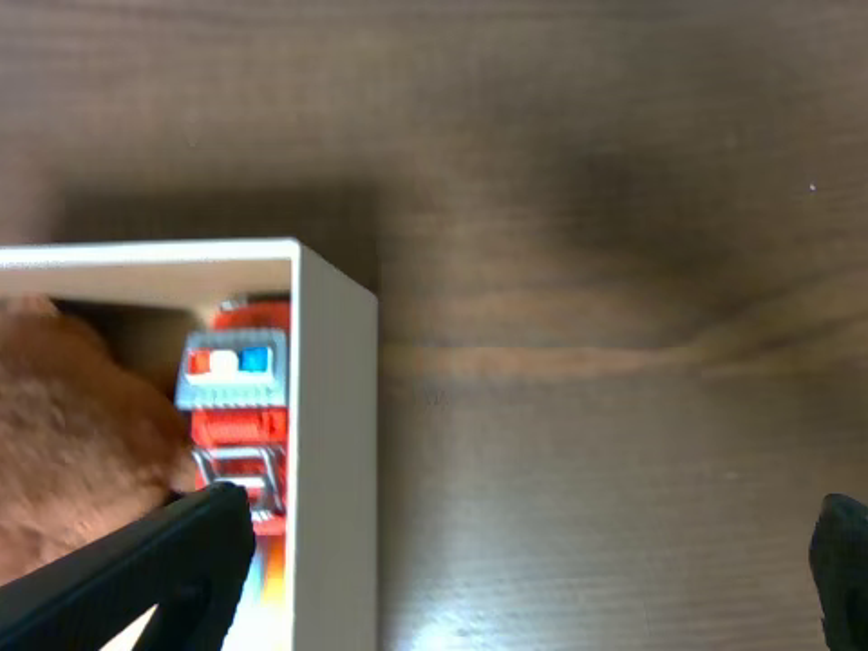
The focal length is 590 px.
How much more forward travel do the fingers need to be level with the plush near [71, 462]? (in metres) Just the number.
0.093
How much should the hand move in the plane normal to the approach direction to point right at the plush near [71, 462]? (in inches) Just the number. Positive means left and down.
(6.3, 2.3)
